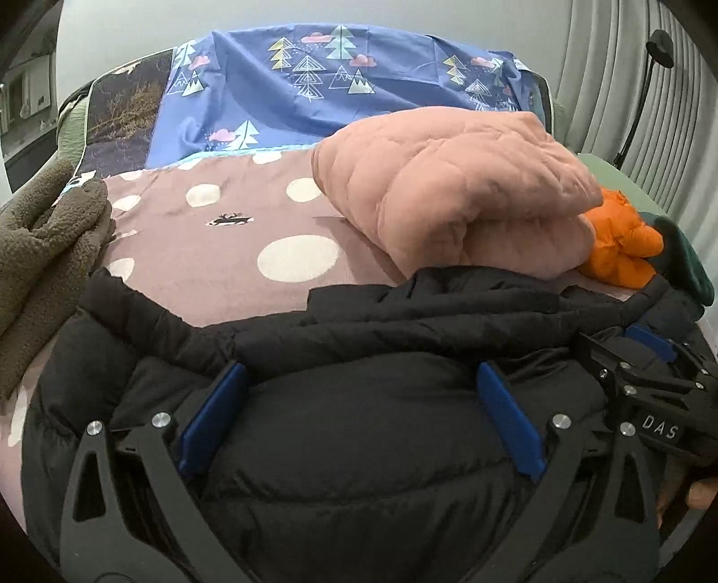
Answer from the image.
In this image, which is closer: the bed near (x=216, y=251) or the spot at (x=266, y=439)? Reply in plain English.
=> Of the bed near (x=216, y=251) and the spot at (x=266, y=439), the camera is closer to the spot at (x=266, y=439).
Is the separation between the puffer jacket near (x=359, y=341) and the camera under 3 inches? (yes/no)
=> no
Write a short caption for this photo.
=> A two-jawed gripper reaches over a black padded garment on a bed strewn with soft items.
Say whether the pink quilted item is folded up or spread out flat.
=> The pink quilted item is folded up.
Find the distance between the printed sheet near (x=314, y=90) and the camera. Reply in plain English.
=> The distance from the camera to the printed sheet near (x=314, y=90) comes out to 27.1 inches.
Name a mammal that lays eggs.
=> The platypus
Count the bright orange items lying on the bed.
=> There is one bright orange item on the bed.
